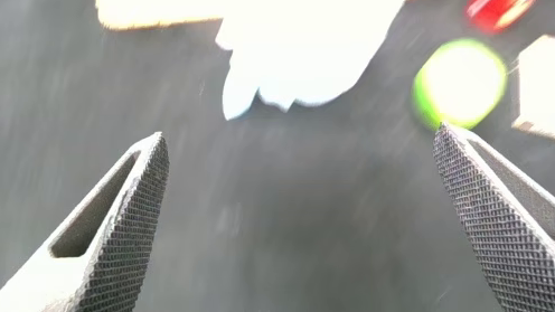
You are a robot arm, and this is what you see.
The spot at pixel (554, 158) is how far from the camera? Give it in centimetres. around 34 cm
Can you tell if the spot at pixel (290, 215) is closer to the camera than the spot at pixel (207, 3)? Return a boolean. true
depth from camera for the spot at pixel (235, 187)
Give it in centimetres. around 31 cm
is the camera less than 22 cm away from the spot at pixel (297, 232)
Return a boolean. false
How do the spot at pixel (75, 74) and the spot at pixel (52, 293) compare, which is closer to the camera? the spot at pixel (52, 293)
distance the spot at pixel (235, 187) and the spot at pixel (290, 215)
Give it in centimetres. around 5 cm
